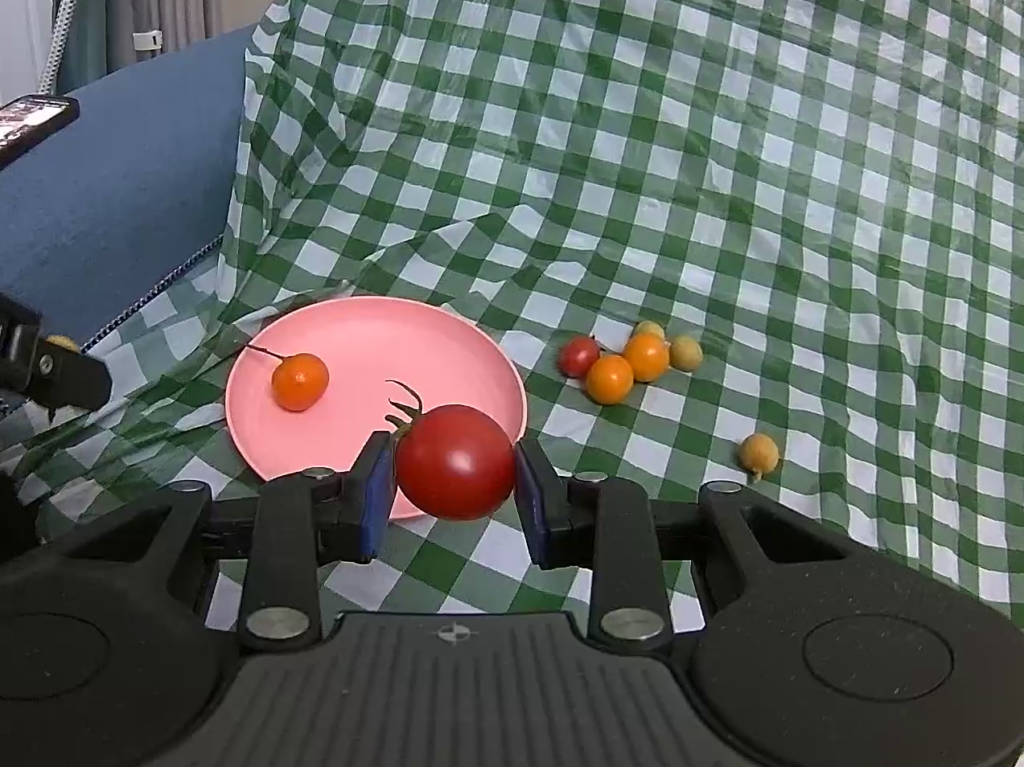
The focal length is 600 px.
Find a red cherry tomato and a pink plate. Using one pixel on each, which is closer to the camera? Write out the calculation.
Red cherry tomato: pixel (455, 460), depth ≈ 12.9 cm
Pink plate: pixel (371, 340), depth ≈ 45.3 cm
Comparison: 12.9 < 45.3
Closer to the camera: red cherry tomato
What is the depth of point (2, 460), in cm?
29.0
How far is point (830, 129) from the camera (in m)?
0.55
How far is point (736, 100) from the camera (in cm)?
57.6
